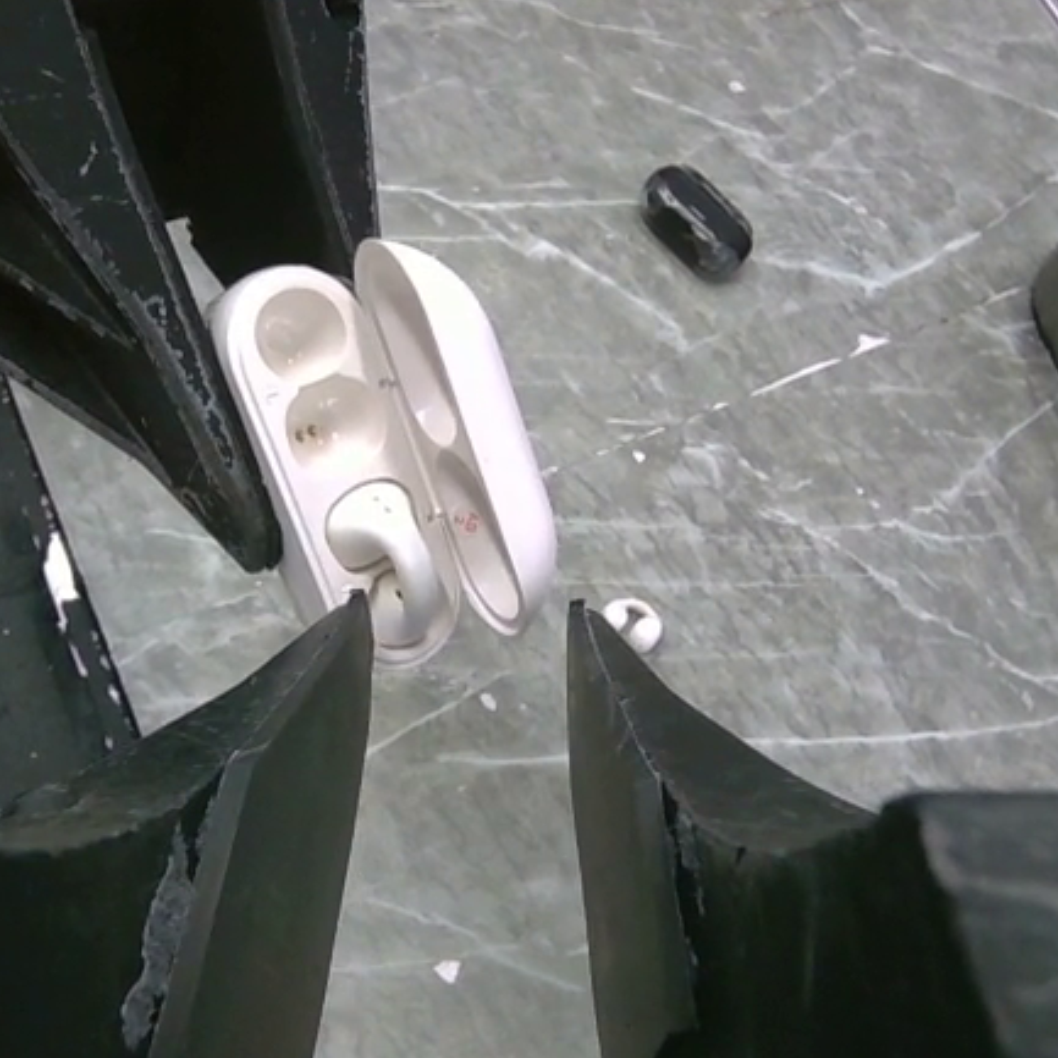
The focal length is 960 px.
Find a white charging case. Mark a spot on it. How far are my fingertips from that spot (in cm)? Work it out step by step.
Where the fingertips would meet: at (462, 630), depth ≈ 14.9 cm
White charging case: at (372, 382), depth ≈ 15.1 cm
Forward = object depth - fingertip depth = 15.1 - 14.9 = 0.2 cm
Right of the fingertips ≈ -1.4 cm
Down from the fingertips ≈ -3.9 cm
Distance = √(forward² + right² + down²) = √(0.2² + (-1.4)² + (-3.9)²) = 4.1 cm
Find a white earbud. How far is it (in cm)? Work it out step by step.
Pixel: (372, 526)
Edges: (353, 492), (428, 632)
Size in pixels = √((428 - 353)² + (632 - 492)²) = 159 px
Physical size ≈ 2.5 cm
Depth = focal length × physical size / size in pixels = 960 × 2.5 / 159 = 15.1 cm
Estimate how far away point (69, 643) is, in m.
0.38
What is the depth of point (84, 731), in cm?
37.0
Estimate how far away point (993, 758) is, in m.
0.46
